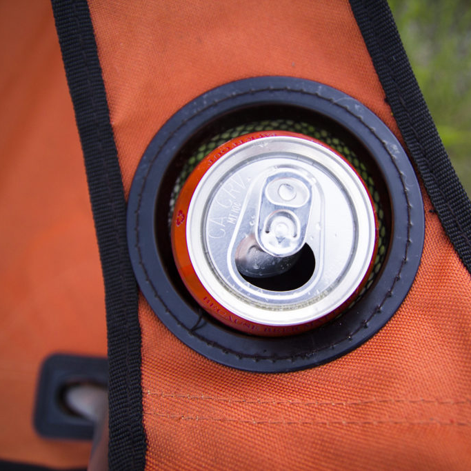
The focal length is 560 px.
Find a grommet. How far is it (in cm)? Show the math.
Location: (274, 223)
Edge pixels: (134, 269), (416, 176)
Span in pixels = √((416 − 134)² + (269 − 176)²) = 297 px
True span ≈ 10.0 cm
Distance from the camera = focal length × true span ÷ span in pixels = 560 × 10.0 ÷ 297 = 18.9 cm
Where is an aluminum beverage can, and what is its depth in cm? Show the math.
Location: (274, 234)
Edge pixels: (171, 231), (376, 235)
Span in pixels = √((376 − 171)² + (235 − 231)²) = 205 px
True span ≈ 6.7 cm
Distance from the camera = focal length × true span ÷ span in pixels = 560 × 6.7 ÷ 205 = 18.3 cm
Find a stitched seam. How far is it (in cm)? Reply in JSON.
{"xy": [354, 423], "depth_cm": 18.4}
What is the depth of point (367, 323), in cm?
18.9
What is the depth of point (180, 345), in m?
0.195
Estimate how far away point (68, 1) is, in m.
0.205
